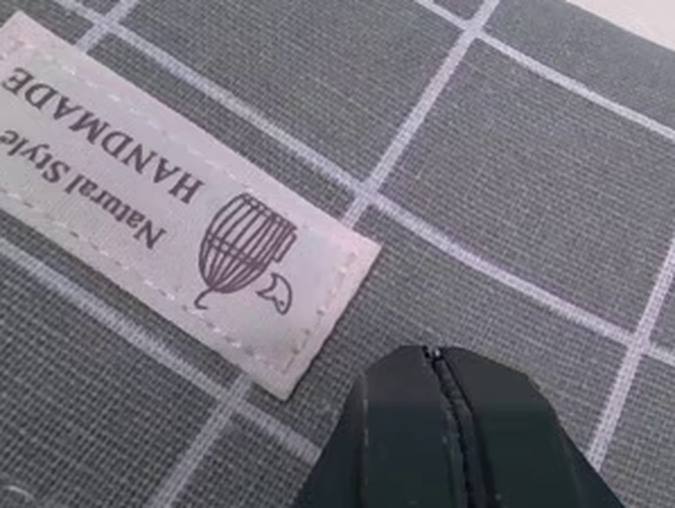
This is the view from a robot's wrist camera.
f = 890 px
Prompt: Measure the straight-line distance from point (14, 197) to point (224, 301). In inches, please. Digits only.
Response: 1.0

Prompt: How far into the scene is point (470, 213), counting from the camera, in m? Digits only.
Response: 0.118

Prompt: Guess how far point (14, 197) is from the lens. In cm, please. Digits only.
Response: 10.2

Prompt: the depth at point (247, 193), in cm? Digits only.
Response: 11.2

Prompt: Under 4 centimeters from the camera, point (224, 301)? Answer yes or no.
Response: No.

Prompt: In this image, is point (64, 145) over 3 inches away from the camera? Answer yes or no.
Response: Yes.

